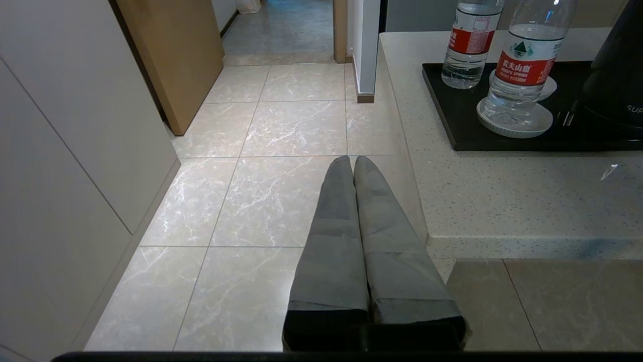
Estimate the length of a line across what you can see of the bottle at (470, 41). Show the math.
Physical size ≈ 6.1 cm
Edge pixels: (450, 36), (489, 46)
Apparent size = √((489 - 450)² + (46 - 36)²) = 40 px
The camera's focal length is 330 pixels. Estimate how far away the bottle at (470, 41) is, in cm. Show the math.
Distance from the camera = focal length × physical size / apparent size = 330 × 6.1 / 40 = 50.3 cm
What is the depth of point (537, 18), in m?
0.39
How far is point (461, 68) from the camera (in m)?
0.54
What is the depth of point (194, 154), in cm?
192.2
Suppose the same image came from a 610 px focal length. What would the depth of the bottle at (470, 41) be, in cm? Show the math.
Distance from the camera = focal length × physical size / apparent size = 610 × 6.1 / 40 = 93.0 cm
